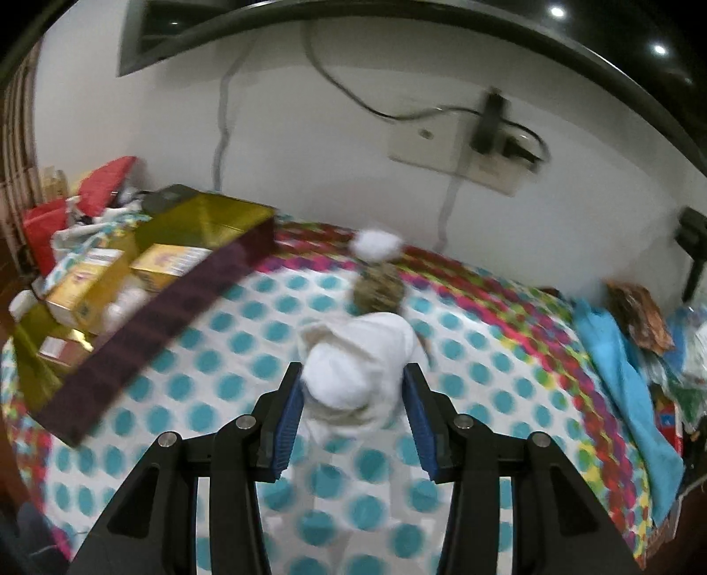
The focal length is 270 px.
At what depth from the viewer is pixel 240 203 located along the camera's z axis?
1.057 ft

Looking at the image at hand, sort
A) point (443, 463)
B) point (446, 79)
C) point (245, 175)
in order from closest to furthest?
point (443, 463) < point (446, 79) < point (245, 175)

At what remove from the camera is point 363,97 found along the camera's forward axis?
10.96 inches

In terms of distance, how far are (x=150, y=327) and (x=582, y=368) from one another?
450mm

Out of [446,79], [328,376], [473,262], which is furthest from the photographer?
[473,262]

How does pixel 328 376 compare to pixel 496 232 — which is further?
pixel 496 232

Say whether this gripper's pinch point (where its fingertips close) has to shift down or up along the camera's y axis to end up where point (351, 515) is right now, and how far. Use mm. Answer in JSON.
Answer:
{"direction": "down", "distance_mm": 96}

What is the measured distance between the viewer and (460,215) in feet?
1.100

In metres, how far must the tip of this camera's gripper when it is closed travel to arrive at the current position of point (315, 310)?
0.143

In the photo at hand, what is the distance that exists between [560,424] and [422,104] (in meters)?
0.379

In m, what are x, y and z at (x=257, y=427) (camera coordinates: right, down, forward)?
(-0.029, 0.039, 0.074)

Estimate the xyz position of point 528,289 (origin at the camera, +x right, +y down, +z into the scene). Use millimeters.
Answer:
(257, -17, 339)

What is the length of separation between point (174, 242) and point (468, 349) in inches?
15.70

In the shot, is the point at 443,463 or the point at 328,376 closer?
the point at 443,463

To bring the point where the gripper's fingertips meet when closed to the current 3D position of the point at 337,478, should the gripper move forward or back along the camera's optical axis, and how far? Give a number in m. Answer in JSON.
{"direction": "forward", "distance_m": 0.020}

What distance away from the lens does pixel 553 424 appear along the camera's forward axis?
18.0cm

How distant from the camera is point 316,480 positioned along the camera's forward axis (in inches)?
5.77

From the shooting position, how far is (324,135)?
0.327m

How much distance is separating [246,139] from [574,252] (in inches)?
21.06

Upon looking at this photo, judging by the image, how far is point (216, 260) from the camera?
239 mm

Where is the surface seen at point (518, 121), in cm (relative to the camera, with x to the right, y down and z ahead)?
(20.0, -21.6, 22.9)

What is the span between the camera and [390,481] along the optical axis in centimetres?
15.0

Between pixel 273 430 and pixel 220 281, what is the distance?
0.220m

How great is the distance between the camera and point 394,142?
304 mm

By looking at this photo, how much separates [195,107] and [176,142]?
0.097 metres

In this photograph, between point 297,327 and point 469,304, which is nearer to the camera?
point 297,327

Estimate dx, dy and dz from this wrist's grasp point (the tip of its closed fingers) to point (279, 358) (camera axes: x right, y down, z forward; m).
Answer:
(-0.062, 0.011, 0.088)
